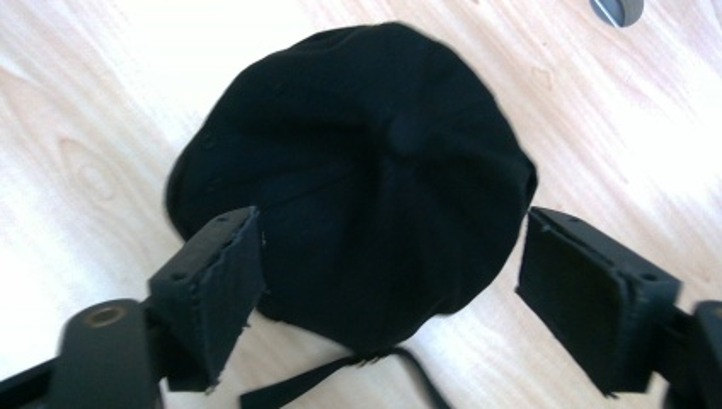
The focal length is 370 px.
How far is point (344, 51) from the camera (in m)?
0.15
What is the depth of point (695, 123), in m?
0.29
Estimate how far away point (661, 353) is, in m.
0.06
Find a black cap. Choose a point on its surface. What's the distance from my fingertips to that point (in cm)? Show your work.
Where the fingertips would meet: at (389, 225), depth: about 11.2 cm
Black cap: at (355, 138), depth: about 14.5 cm
Ahead = object depth - fingertip depth = 14.5 - 11.2 = 3.3 cm
Right of the fingertips: about -1.1 cm
Down from the fingertips: about -3.2 cm
Straight-line distance = sqrt(ahead^2 + right^2 + down^2) = sqrt(3.3^2 + (-1.1)^2 + (-3.2)^2) = 4.7 cm
